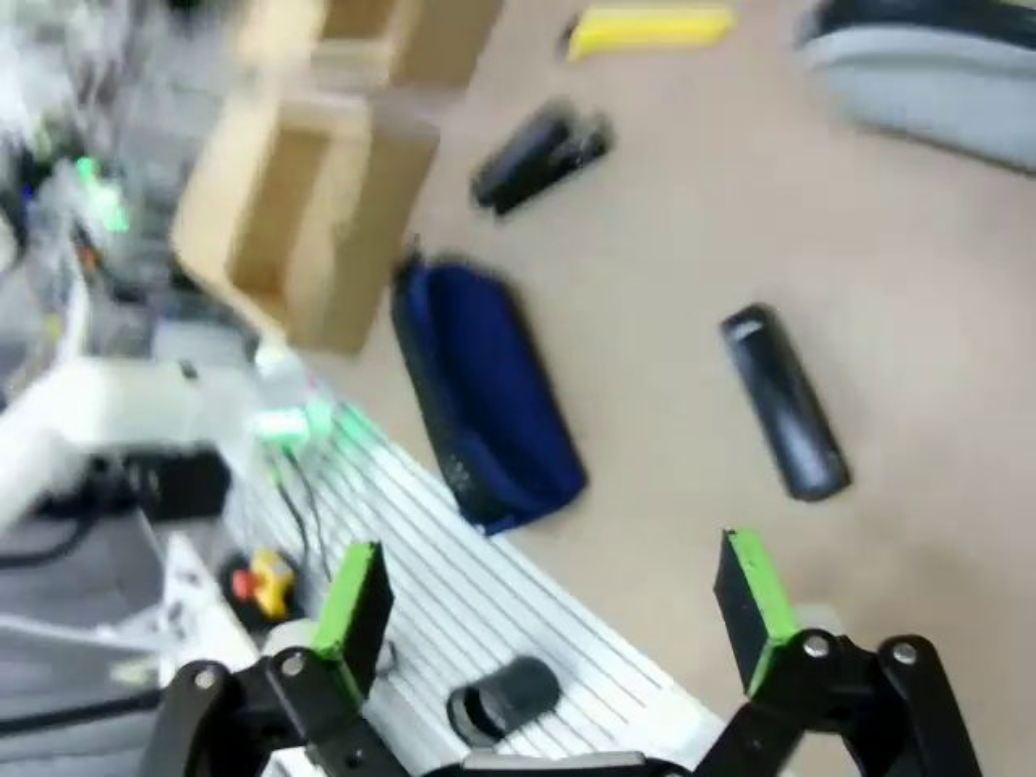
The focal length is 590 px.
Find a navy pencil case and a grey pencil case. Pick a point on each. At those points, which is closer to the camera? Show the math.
Navy pencil case: pixel (486, 399), depth ≈ 40.7 cm
Grey pencil case: pixel (929, 83), depth ≈ 22.9 cm
Depths: 22.9 < 40.7
Closer to the camera: grey pencil case
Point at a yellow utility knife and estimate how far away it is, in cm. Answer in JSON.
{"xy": [648, 28], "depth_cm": 38.3}
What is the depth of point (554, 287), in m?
0.441
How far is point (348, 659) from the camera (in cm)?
11.0
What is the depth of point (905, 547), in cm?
28.6
